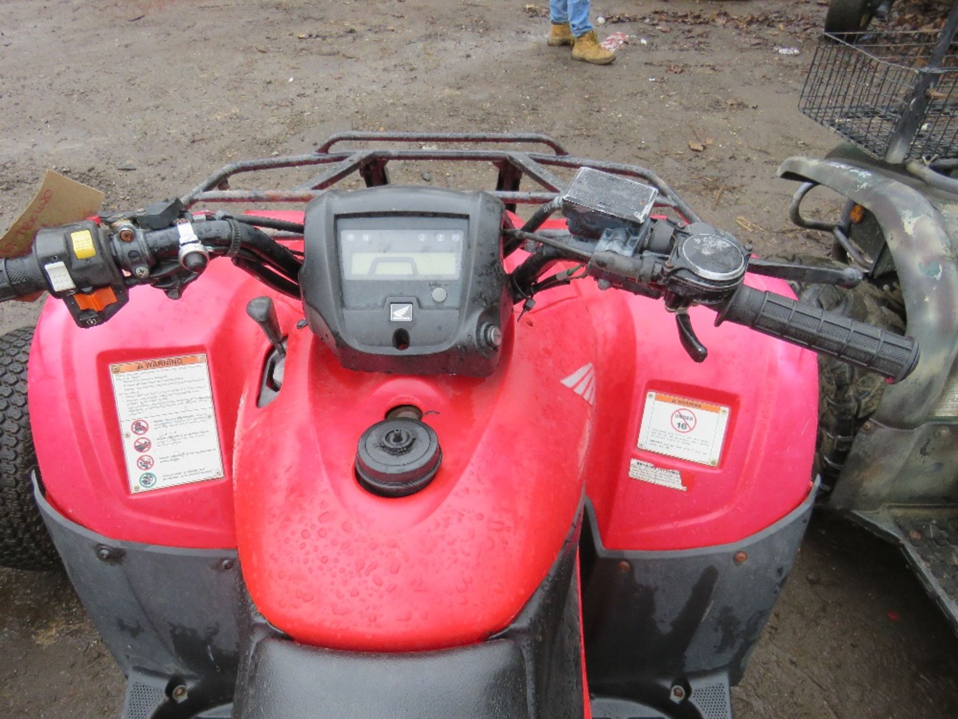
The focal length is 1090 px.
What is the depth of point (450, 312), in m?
0.87
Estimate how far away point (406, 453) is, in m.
0.83
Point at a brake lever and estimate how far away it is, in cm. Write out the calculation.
Position in the image: (807, 272)
Edges: (748, 265), (861, 279)
Size in the image = √((861 - 748)² + (279 - 265)²) = 114 px
Real size ≈ 8.5 cm
Depth = focal length · real size / size in the image = 1090 · 8.5 / 114 = 81.3 cm
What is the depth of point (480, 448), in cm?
87.2
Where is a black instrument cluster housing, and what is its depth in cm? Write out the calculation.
Position in the image: (372, 299)
Edges: (306, 253), (507, 318)
Size in the image = √((507 - 306)² + (318 - 253)²) = 211 px
Real size ≈ 17.1 cm
Depth = focal length · real size / size in the image = 1090 · 17.1 / 211 = 88.3 cm
